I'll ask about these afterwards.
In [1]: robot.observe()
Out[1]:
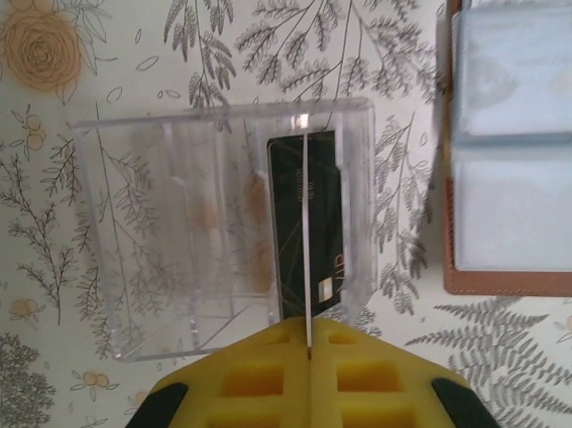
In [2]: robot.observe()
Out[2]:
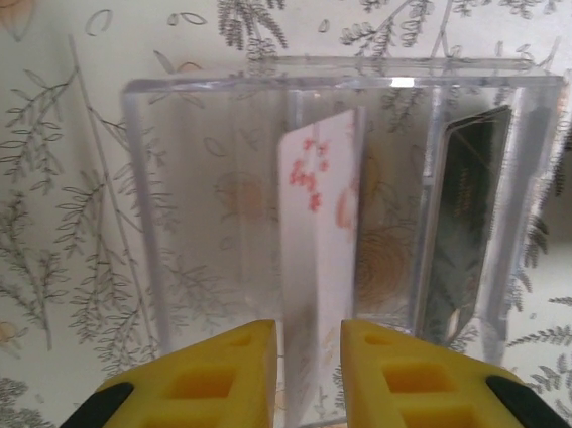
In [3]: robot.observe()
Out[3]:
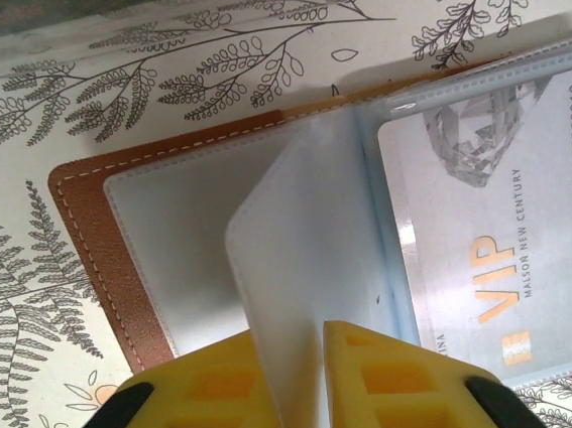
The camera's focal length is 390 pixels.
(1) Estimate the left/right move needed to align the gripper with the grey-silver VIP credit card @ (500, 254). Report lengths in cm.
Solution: right: 5.2 centimetres
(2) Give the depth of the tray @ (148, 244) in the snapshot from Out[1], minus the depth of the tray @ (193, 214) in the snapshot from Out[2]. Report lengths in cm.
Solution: 6.8 centimetres
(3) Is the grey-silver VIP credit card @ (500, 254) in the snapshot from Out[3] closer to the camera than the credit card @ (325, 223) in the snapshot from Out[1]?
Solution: yep
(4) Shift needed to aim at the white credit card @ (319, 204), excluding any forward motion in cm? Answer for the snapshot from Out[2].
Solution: right: 0.2 centimetres, up: 2.7 centimetres
